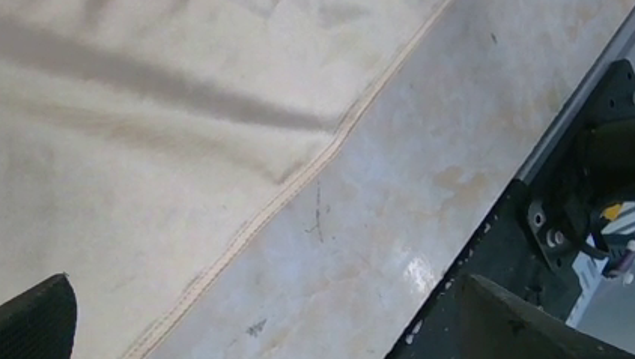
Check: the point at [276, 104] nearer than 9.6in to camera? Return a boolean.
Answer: False
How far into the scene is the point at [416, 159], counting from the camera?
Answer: 39.5cm.
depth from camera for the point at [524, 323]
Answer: 11.2cm.
